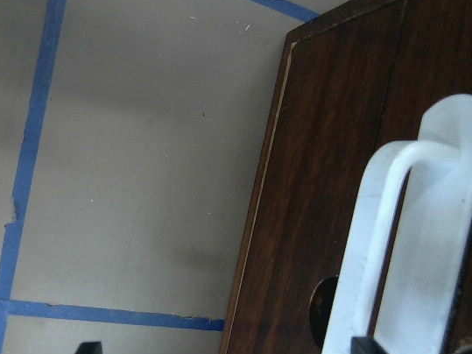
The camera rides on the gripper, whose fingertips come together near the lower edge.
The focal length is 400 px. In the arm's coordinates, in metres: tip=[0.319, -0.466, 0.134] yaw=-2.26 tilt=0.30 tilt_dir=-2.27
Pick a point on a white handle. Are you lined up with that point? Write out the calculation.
White handle: at (440, 157)
Spot straight below the gripper: (154, 263)
Gap right in the image ≈ 0.072 m
Gap up in the image ≈ 0.074 m
Image right, in the arm's axes = (cos(yaw), sin(yaw)) = (cos(-2.26), sin(-2.26)) = (-0.636, -0.772)
Image up, in the arm's axes = (-sin(yaw), cos(yaw)) = (0.772, -0.636)
Move = gap right × image right + gap up × image up = 0.072 × (-0.636, -0.772) + 0.074 × (0.772, -0.636) = (0.011, -0.103) m
New position = tip + move = (0.319, -0.466) + (0.011, -0.103) = (0.330, -0.569) m
Distance to move = √(0.011² + (-0.103)²) = 0.104 m
Lined up (within 0.02 m)? 0.104 ≥ 0.02, so no
